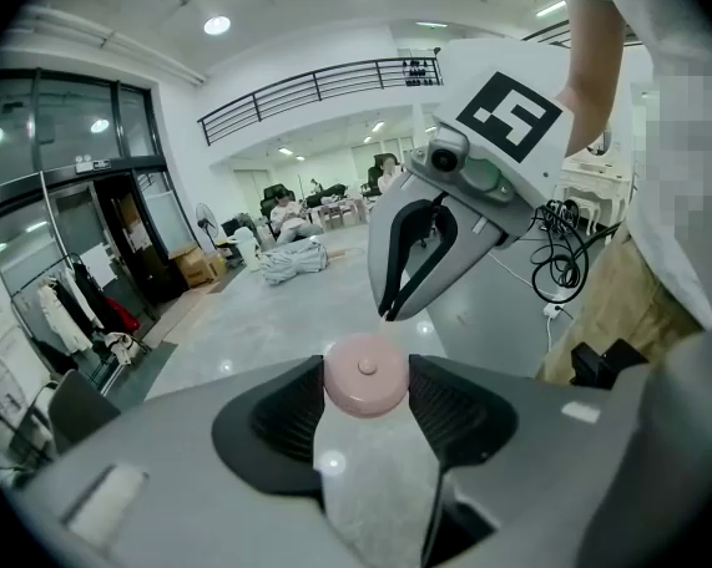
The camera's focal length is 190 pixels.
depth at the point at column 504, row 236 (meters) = 0.119
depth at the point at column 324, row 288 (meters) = 0.502
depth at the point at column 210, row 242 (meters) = 3.237
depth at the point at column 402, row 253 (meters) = 0.145
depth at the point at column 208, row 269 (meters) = 2.686
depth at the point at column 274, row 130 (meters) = 3.167
